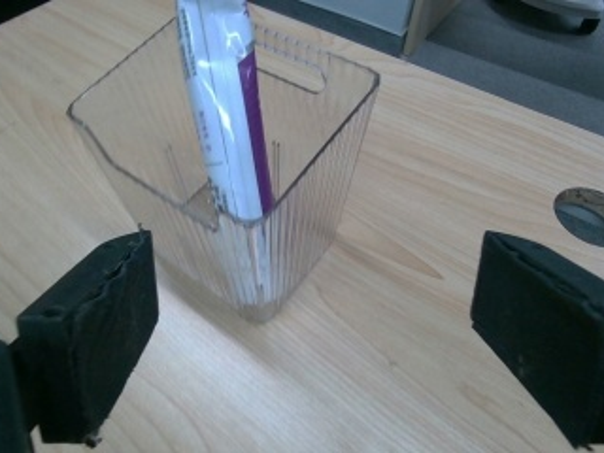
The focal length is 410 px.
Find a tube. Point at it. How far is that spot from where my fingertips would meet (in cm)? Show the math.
Where the fingertips would meet: pixel (312, 250), depth ~ 11.2 cm
Tube: pixel (223, 121), depth ~ 19.3 cm
Forward = object depth - fingertip depth = 19.3 - 11.2 = 8.1 cm
Right of the fingertips ~ -3.6 cm
Down from the fingertips ~ -5.6 cm
Total distance = sqrt(forward**2 + right**2 + down**2) = sqrt(8.1**2 + (-3.6)**2 + (-5.6)**2) = 10.5 cm
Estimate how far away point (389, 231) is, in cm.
26.7
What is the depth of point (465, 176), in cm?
29.3
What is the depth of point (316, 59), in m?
0.188
